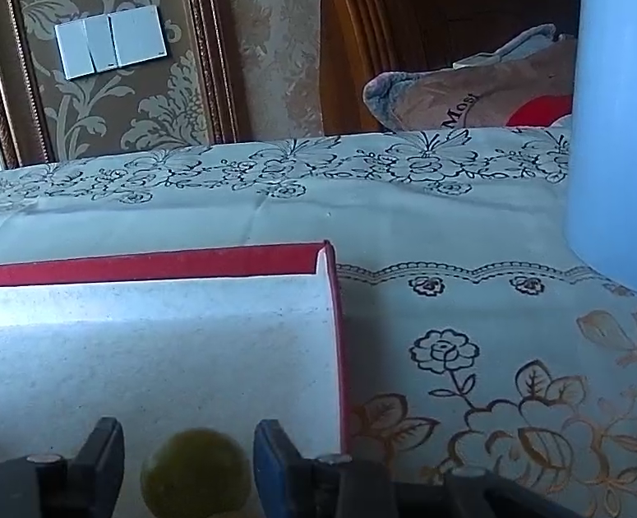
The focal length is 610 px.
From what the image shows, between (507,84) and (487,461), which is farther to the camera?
(507,84)

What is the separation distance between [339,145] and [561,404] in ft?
1.208

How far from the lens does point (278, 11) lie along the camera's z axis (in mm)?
1124

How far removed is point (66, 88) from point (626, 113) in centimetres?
81.8

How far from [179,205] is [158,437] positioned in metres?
0.252

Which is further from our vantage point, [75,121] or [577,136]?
[75,121]

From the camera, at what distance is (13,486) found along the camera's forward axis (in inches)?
2.98

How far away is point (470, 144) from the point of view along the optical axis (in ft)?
1.740

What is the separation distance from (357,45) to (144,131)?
429 millimetres

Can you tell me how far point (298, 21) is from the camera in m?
1.160

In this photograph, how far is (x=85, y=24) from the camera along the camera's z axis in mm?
845

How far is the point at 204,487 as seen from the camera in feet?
0.553

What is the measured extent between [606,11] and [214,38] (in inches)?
32.84

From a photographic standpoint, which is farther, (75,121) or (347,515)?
(75,121)

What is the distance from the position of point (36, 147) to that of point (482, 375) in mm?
811

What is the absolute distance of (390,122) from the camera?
1.105 metres

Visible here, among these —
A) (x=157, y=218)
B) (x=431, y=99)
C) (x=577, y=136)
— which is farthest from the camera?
(x=431, y=99)

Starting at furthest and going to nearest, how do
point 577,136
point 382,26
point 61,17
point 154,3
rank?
point 382,26
point 154,3
point 61,17
point 577,136

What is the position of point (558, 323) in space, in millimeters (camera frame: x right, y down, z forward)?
(114, 29, 273)

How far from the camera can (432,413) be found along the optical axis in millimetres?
228

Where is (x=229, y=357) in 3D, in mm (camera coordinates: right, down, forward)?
(-38, 43, 264)

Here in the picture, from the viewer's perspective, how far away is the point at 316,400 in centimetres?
23.6

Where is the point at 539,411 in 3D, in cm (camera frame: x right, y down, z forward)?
(8.8, 5.7, 22.3)
